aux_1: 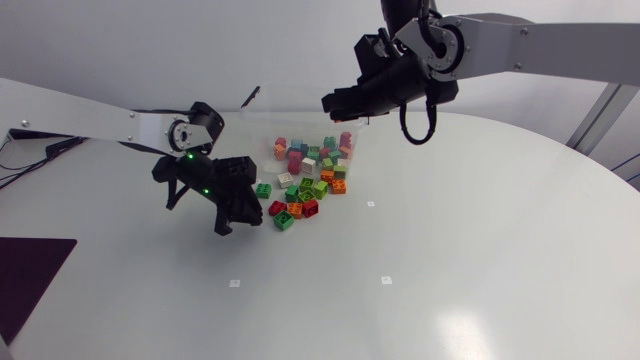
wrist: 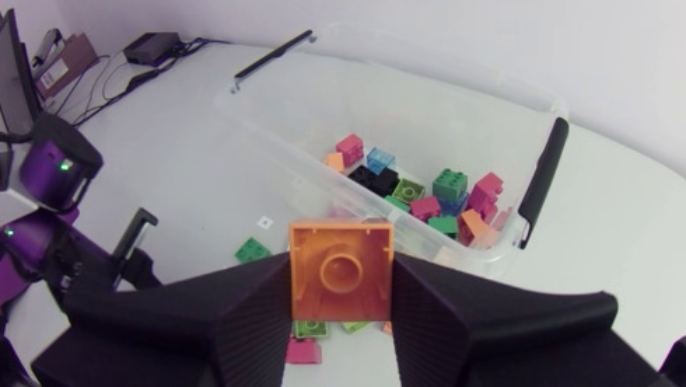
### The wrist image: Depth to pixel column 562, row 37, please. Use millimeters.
352

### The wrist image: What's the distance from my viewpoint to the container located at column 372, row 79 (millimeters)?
357

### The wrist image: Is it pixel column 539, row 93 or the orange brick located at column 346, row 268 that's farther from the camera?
pixel column 539, row 93

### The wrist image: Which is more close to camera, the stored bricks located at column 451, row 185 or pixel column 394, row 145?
stored bricks located at column 451, row 185

